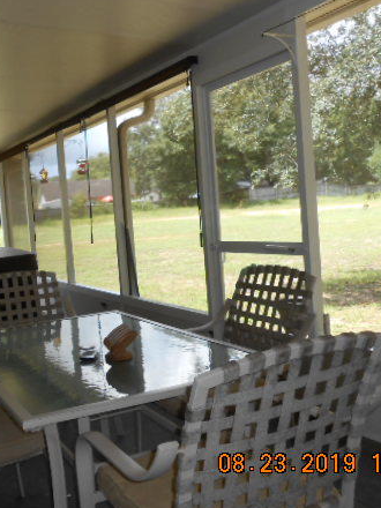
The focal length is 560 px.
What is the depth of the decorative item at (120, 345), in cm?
219.9
